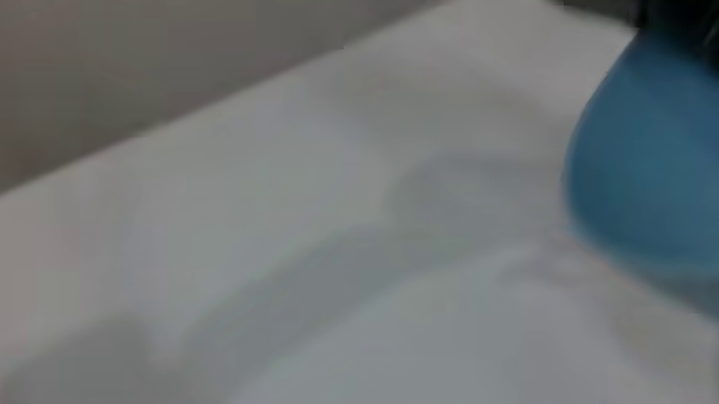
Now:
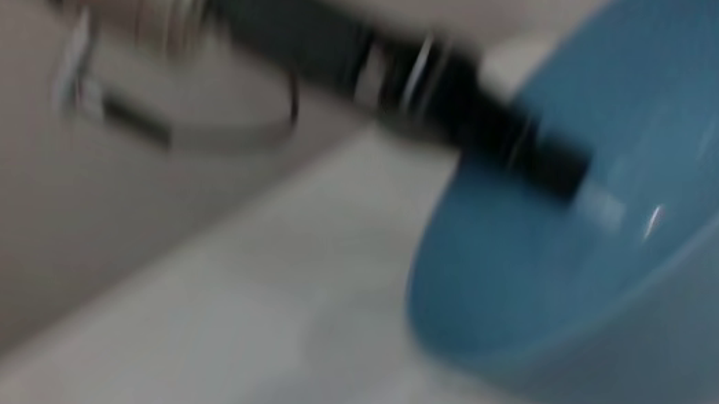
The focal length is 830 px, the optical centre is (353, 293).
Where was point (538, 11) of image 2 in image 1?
out of view
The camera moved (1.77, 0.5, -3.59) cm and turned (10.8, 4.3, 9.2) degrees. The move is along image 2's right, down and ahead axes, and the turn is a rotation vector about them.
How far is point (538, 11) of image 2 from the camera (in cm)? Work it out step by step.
Match in image 1: out of view, so can't triangulate
Depth ≈ 68.0 cm
